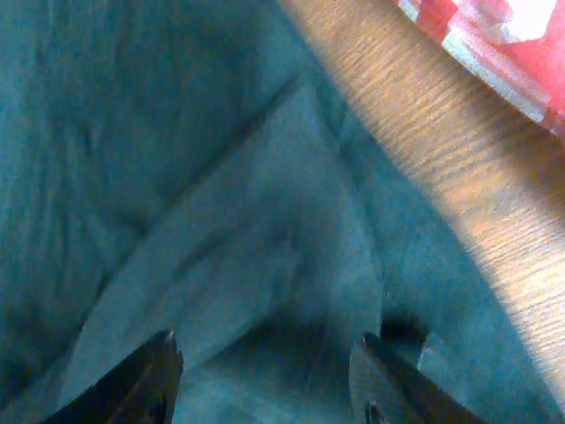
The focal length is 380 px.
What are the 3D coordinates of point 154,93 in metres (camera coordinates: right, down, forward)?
(-0.067, -0.062, 0.196)

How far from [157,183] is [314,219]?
0.297 ft

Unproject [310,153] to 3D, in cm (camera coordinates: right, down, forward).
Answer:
(1.1, -2.5, 16.3)

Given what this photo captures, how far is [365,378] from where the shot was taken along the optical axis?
0.087 m

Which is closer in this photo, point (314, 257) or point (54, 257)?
point (314, 257)

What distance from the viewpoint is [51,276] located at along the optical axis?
0.252m

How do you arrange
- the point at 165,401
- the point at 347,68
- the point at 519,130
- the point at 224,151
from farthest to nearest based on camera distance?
the point at 224,151 → the point at 347,68 → the point at 519,130 → the point at 165,401

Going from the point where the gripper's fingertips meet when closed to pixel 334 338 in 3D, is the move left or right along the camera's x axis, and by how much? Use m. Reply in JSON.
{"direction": "right", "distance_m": 0.027}

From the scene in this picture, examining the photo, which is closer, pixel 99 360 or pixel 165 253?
pixel 165 253

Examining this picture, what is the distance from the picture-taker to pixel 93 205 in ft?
0.739

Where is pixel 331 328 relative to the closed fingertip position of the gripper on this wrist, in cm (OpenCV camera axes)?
(2.6, 1.6, 7.2)

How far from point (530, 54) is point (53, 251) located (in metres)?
0.271

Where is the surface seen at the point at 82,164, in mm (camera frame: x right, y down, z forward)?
(-122, -29, 226)

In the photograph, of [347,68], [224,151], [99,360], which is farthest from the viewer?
[99,360]

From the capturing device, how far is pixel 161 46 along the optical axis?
0.190 meters

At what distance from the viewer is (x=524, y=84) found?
0.344 ft

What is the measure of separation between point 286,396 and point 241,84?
146 mm

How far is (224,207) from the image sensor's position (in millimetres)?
184

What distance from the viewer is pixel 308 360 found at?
172 millimetres

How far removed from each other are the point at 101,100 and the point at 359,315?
0.181 metres

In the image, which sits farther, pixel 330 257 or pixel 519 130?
pixel 330 257

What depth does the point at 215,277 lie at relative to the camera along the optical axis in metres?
0.191

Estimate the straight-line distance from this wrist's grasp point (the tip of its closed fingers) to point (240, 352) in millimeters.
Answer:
100

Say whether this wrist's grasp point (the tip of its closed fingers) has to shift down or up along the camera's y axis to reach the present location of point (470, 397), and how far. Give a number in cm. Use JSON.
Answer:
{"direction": "down", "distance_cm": 3.5}

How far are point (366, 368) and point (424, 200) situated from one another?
7.8cm

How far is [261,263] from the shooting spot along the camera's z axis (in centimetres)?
17.9

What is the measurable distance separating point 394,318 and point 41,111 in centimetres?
24.3
